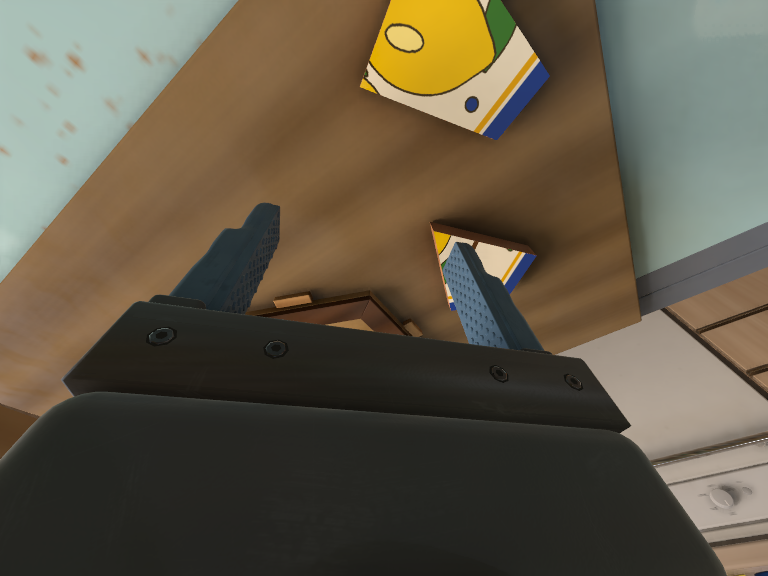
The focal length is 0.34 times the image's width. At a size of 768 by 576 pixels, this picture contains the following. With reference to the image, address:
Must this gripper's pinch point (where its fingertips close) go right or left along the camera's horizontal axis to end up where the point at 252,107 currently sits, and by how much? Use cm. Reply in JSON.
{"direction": "left", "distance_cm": 5.7}

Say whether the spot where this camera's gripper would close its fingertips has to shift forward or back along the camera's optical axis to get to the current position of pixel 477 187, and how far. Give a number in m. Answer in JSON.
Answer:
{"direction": "forward", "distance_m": 0.021}

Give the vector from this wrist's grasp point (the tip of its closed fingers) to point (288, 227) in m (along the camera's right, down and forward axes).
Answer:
(-0.053, -0.014, 0.031)

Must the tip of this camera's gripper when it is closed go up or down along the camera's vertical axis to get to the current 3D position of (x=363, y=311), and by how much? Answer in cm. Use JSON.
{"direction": "down", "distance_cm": 4.2}

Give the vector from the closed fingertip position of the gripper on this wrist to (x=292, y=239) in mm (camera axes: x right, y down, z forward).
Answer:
(-52, -7, 37)

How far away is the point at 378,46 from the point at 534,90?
0.240 ft

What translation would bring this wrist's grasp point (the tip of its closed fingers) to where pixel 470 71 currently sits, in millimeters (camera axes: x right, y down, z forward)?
(46, -71, -24)

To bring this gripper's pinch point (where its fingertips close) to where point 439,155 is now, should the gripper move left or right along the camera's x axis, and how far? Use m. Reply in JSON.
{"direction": "right", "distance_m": 0.039}

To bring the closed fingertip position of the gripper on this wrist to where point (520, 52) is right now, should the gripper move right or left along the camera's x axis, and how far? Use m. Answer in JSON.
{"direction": "right", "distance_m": 0.066}

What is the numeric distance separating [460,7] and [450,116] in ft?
0.122

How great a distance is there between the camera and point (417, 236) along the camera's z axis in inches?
7.49

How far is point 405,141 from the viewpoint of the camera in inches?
6.07

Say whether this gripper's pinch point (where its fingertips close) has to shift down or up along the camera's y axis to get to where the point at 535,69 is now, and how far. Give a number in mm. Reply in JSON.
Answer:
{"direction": "up", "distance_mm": 72}

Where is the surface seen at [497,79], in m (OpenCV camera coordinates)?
(0.051, -0.093, 0.128)

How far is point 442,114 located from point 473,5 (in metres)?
0.038

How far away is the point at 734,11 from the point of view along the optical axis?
13.5 cm

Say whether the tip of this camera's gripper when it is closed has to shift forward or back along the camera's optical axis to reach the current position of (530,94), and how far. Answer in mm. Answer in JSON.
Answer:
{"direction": "back", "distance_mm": 18}

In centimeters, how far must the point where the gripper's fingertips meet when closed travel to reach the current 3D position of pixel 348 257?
5.0

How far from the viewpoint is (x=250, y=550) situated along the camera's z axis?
0.034 m

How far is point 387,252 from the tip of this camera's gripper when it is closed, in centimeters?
4.7
